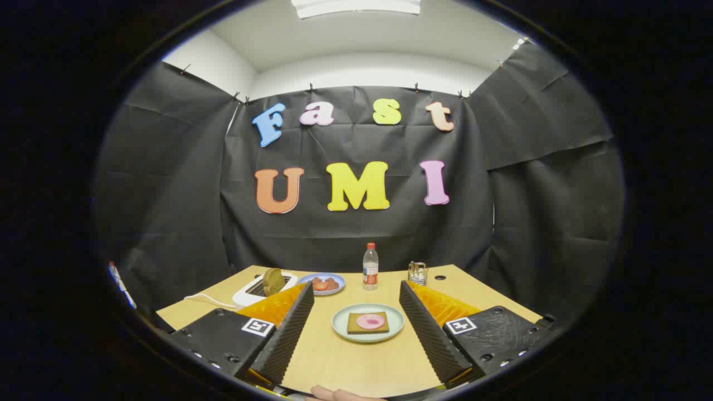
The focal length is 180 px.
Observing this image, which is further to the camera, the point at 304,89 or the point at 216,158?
the point at 304,89

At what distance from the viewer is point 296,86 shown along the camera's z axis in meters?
1.03

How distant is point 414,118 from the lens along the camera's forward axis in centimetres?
104.2

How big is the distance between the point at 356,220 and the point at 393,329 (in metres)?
0.72

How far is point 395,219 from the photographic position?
1.02 meters

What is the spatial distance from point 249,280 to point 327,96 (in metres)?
1.38

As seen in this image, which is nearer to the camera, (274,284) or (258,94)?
(274,284)

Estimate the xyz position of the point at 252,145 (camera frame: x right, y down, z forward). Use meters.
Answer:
(-0.740, -0.459, 0.982)

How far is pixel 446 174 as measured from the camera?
101.7 centimetres

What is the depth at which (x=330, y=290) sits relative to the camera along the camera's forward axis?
63.6 centimetres

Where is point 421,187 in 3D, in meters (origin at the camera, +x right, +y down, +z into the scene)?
(0.359, -0.112, 1.026)

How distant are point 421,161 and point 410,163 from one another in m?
0.07

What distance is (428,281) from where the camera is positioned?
69.7 cm

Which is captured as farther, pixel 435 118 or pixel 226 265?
pixel 435 118

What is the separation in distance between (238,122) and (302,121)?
0.52m

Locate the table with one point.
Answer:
(356,362)

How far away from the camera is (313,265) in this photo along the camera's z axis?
3.212 ft

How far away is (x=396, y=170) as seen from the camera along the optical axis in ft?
3.39
